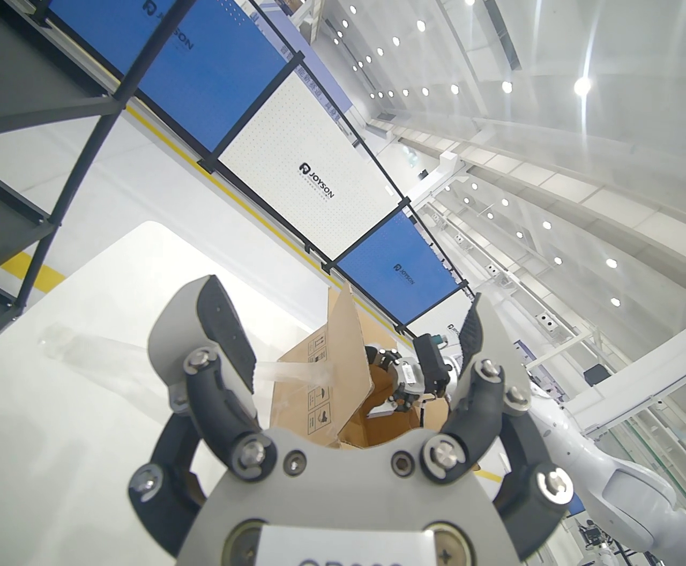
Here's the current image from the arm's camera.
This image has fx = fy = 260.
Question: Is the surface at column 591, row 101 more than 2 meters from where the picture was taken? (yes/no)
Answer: Yes.

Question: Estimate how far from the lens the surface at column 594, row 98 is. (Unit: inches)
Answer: About 155.0 inches.

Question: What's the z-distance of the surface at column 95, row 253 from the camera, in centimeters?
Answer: About 100.5 centimeters.

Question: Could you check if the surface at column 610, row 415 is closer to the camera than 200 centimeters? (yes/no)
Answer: No.

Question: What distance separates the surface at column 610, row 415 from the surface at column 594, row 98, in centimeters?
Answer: About 574.8 centimeters.

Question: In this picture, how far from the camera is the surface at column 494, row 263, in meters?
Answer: About 6.767 meters.

